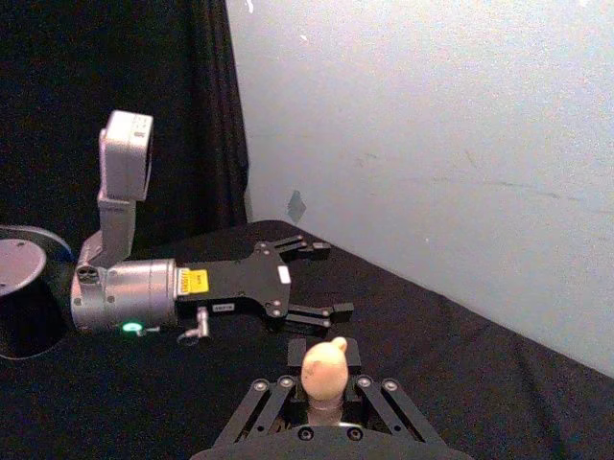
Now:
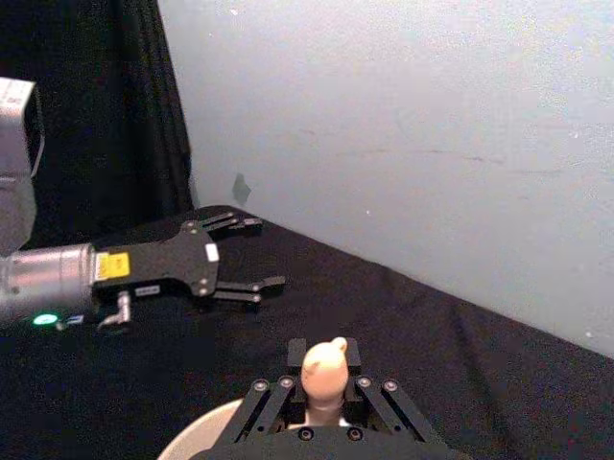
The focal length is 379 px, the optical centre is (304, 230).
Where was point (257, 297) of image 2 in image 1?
[327, 322]
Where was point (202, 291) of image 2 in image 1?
[276, 313]
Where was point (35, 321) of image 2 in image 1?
[123, 328]
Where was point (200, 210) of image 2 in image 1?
[258, 225]
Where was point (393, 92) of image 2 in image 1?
[464, 122]
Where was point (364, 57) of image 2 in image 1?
[435, 87]
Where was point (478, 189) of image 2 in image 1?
[550, 225]
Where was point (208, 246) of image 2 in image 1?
[280, 268]
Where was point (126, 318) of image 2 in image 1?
[204, 333]
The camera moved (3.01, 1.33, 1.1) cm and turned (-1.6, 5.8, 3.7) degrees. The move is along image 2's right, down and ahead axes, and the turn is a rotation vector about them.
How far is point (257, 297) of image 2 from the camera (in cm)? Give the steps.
In image 1: (327, 322)
Lens distortion: small
Corrected for the turn = (327, 322) rotated by (1.6, -5.8, -3.7) degrees = (294, 310)
Parallax in x = 294 − 257 = 37 px
Pixels from centre = 294 − 304 = -10 px
Depth = (focal length × move right − pixels from centre × move ahead) ÷ parallax = (379 × 3.01 − (-10) × 1.1) ÷ 37 = (1140.79 − (-11)) ÷ 37 = 1151.79 ÷ 37 = 31.1 cm
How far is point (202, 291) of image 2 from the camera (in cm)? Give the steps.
In image 1: (276, 313)
Lens distortion: small
Corrected for the turn = (276, 313) rotated by (1.6, -5.8, -3.7) degrees = (242, 306)
Parallax in x = 242 − 202 = 40 px
Pixels from centre = 242 − 304 = -62 px
Depth = (focal length × move right − pixels from centre × move ahead) ÷ parallax = (379 × 3.01 − (-62) × 1.1) ÷ 40 = (1140.79 − (-68.2)) ÷ 40 = 1208.99 ÷ 40 = 30.2 cm
